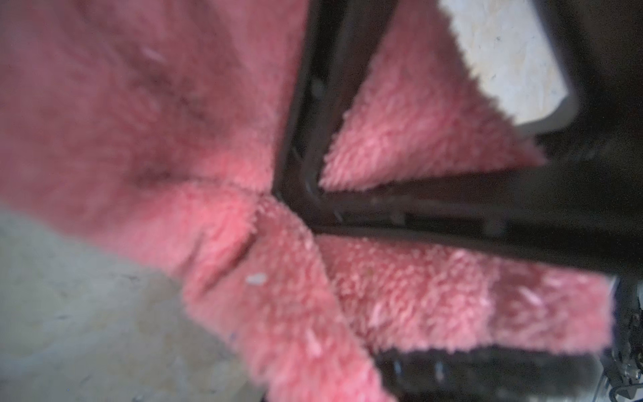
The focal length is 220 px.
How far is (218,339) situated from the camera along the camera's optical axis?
81mm

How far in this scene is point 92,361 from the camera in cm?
6.5

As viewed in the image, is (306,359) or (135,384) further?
(135,384)

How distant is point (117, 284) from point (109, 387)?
0.028 meters

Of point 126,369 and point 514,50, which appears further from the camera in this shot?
point 514,50

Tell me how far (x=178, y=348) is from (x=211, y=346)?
10 millimetres

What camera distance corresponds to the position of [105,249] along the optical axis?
0.066 m

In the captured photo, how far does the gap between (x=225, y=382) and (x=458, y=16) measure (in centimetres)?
21.0

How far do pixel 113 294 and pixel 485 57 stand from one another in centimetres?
21.8

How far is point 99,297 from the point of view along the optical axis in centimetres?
6.6

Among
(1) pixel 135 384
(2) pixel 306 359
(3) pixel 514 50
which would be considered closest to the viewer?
(2) pixel 306 359

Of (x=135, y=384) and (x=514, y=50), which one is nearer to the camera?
(x=135, y=384)

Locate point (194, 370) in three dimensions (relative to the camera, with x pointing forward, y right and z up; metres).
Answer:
(0.076, -0.046, -0.050)

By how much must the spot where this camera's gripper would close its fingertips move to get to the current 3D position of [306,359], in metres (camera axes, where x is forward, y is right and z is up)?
(-0.047, -0.005, 0.021)

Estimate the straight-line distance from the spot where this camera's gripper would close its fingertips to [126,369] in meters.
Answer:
0.068

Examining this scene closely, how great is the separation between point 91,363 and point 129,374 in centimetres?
1.0

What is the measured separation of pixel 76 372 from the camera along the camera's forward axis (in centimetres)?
6.4

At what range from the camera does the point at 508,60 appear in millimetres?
156

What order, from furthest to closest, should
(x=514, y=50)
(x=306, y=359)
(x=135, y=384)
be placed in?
1. (x=514, y=50)
2. (x=135, y=384)
3. (x=306, y=359)

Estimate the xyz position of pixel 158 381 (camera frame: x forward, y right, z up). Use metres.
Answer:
(0.072, -0.055, -0.050)

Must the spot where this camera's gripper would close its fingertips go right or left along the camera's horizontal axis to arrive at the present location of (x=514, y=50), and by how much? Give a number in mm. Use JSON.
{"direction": "right", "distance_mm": 131}

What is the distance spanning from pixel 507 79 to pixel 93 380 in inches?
9.85

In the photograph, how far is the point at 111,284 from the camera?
0.067 m

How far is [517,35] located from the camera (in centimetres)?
16.1

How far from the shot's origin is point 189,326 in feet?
0.251

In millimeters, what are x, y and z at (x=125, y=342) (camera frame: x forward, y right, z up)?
(68, -63, -37)
